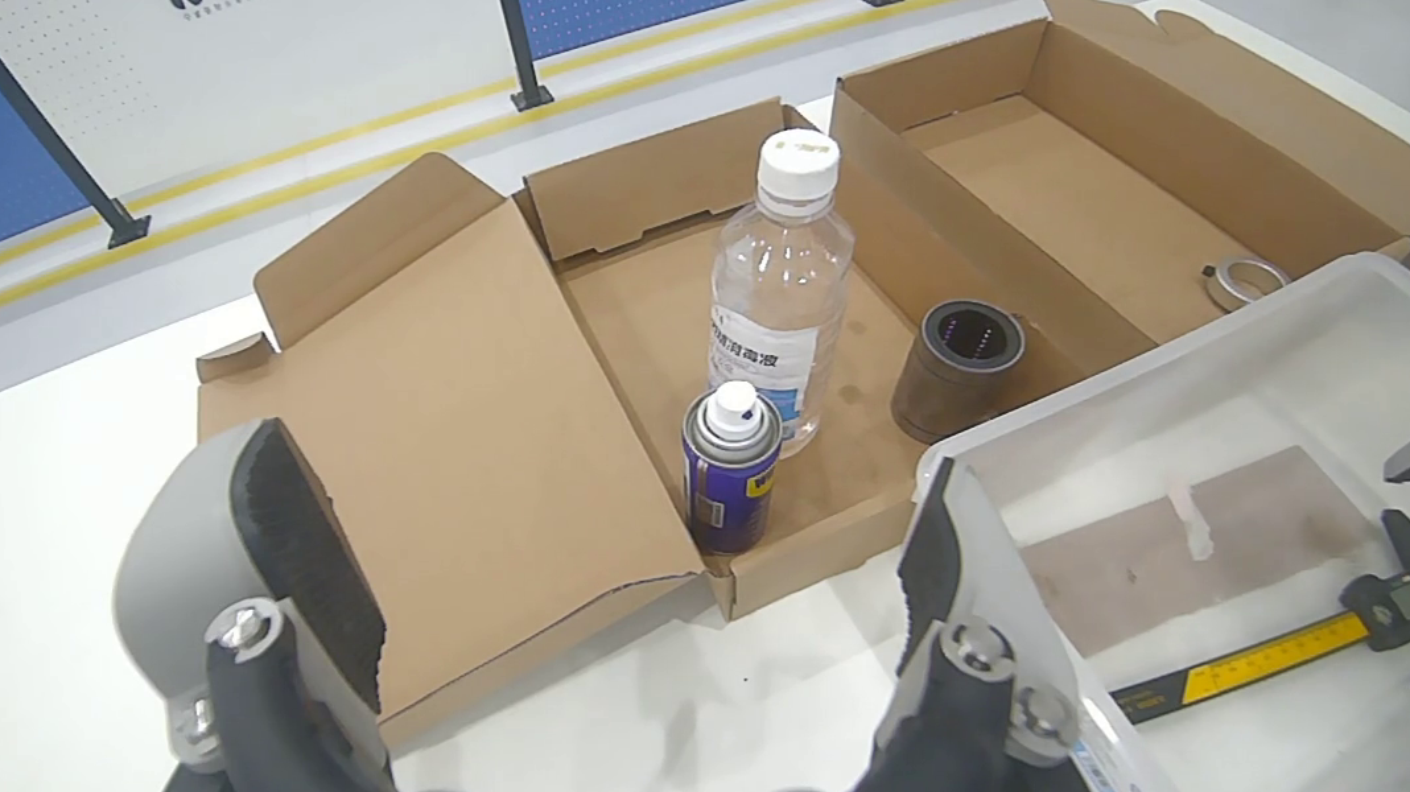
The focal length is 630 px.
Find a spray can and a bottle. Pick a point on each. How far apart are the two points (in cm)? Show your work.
Spray can: at (729, 471), depth ~ 27.2 cm
Bottle: at (780, 287), depth ~ 26.9 cm
Difference in the image plane ~ 8.2 cm
Depth difference = 27.2 - 26.9 = 0.3 cm
Total distance = sqrt(difference in the image plane**2 + depth difference**2) = sqrt(8.2**2 + 0.3**2) = 8.2 cm
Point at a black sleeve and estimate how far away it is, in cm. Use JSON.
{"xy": [960, 363], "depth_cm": 31.3}
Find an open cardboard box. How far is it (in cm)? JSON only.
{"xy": [473, 445], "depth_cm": 34.9}
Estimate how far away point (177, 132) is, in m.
1.99
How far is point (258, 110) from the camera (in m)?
2.02
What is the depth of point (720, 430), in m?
0.27
